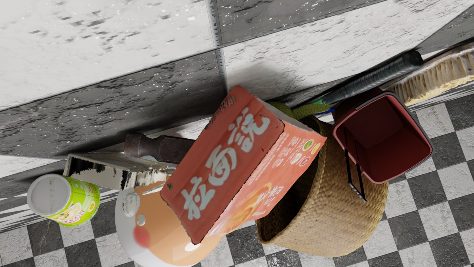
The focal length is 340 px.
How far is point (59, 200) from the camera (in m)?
0.557
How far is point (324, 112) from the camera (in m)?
0.770
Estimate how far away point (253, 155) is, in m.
0.402
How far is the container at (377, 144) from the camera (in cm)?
56.3
